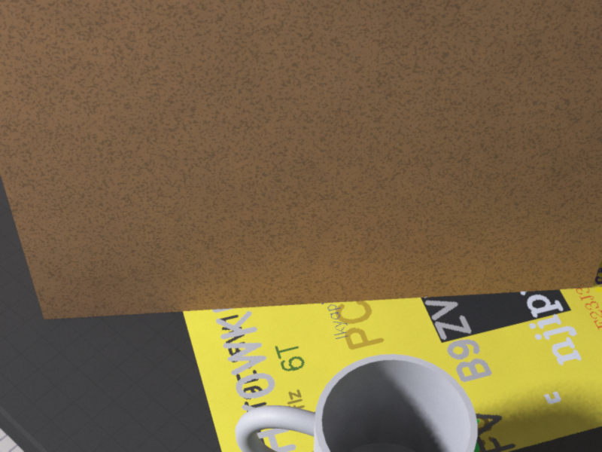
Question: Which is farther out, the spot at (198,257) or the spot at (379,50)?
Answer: spot at (198,257)

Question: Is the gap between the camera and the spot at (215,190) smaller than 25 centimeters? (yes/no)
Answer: no

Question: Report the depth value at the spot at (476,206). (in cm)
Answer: 53.2

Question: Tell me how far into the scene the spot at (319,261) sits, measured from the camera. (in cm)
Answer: 55.5

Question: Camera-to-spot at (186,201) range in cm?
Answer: 51.3

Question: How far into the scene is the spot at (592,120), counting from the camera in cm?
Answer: 49.3

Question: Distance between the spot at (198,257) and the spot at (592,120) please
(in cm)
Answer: 20.5

